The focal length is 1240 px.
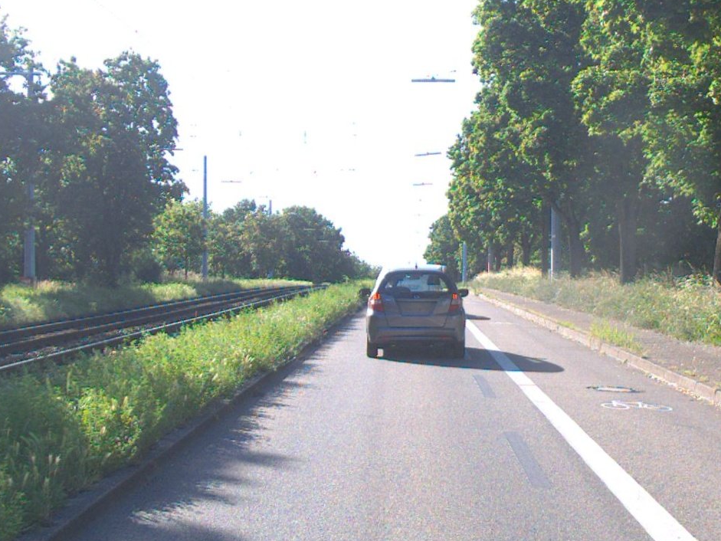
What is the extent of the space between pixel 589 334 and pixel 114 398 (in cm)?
1783

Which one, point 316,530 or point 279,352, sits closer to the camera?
point 316,530

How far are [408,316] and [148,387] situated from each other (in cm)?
1059

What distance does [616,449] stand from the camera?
10255 mm

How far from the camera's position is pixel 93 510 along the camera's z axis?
7289mm

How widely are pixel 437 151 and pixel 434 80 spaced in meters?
27.7

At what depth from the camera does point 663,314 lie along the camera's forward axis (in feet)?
89.5

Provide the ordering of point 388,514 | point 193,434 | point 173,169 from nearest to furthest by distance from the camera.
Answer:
point 388,514, point 193,434, point 173,169

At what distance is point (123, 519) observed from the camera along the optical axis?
24.7 feet

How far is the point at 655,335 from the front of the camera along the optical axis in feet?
78.3

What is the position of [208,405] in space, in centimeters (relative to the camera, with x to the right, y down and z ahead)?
(-145, 123, 1193)

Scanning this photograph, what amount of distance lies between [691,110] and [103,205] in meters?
50.3

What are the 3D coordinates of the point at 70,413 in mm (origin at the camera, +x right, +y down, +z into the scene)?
(-1936, 910, 8431)

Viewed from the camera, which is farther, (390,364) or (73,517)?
(390,364)

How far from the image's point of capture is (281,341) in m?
18.9

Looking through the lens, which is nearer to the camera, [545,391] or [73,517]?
[73,517]

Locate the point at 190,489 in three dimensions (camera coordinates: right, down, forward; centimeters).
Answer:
(-114, 140, 844)

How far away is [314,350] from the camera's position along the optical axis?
21866 mm

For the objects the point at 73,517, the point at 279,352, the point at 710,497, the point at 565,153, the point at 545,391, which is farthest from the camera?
the point at 565,153

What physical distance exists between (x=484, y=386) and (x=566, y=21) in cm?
2382

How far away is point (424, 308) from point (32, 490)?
43.9ft

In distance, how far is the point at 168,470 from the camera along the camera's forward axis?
909 centimetres

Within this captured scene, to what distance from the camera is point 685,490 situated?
8.44m
